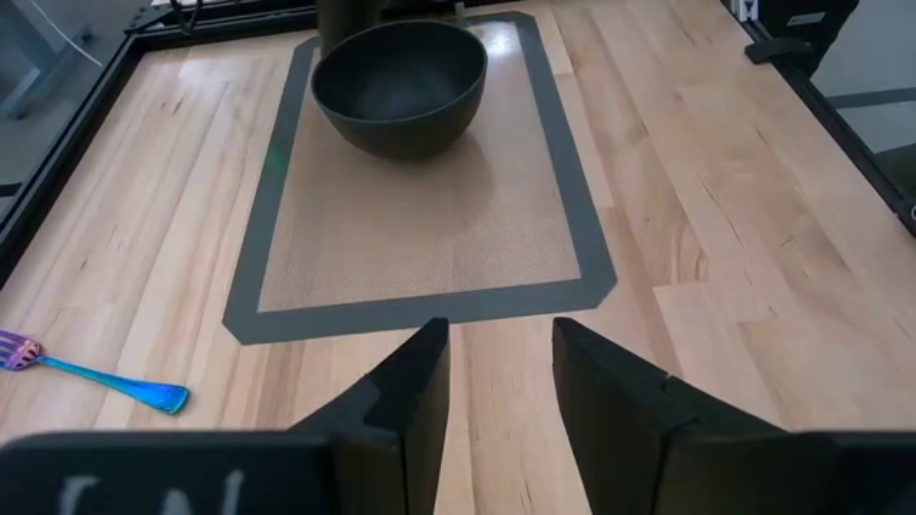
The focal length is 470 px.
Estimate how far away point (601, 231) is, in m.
0.364
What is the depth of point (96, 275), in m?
0.388
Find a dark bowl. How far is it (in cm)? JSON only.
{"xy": [398, 77], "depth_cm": 45.2}
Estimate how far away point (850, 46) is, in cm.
173.2
